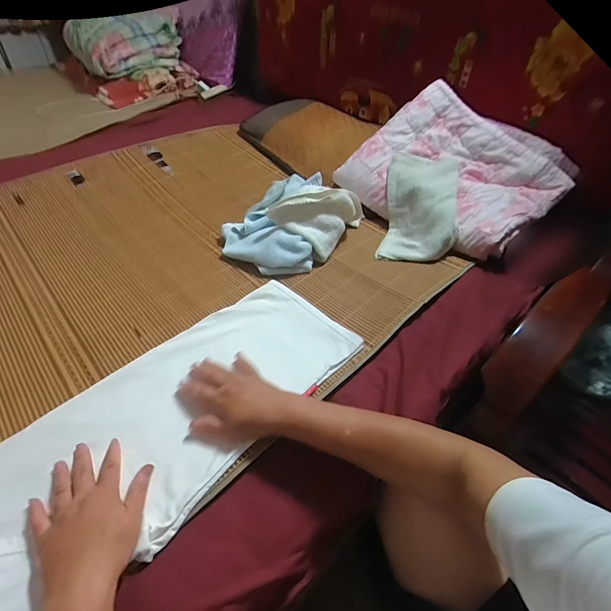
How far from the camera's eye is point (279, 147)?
1088 mm

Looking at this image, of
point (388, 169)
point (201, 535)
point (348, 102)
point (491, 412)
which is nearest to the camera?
point (201, 535)

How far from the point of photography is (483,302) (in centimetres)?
67.7

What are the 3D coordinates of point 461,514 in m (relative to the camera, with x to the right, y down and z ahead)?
(0.164, 0.220, 0.359)

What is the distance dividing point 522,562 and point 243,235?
696 mm

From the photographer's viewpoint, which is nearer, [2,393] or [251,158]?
[2,393]

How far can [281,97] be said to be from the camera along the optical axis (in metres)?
1.35

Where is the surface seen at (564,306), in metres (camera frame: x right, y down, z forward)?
(0.390, 0.002, 0.514)

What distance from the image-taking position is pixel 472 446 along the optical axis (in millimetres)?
381

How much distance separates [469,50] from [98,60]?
1379 millimetres

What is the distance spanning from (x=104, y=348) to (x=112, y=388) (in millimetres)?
100

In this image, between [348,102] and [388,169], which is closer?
[388,169]

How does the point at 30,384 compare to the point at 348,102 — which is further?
the point at 348,102

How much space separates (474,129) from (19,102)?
5.764 ft

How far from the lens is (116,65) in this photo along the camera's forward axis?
1374mm

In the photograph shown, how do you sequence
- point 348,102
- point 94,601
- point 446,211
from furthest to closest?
point 348,102, point 446,211, point 94,601

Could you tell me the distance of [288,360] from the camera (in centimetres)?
55.3

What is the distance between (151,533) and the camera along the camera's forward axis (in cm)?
37.8

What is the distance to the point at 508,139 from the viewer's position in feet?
2.75

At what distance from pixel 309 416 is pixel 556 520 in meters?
0.25

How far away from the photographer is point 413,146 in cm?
86.4

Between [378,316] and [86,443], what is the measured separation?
48.1 cm

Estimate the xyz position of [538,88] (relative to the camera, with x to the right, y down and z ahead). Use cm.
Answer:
(54.1, -50.3, 79.3)
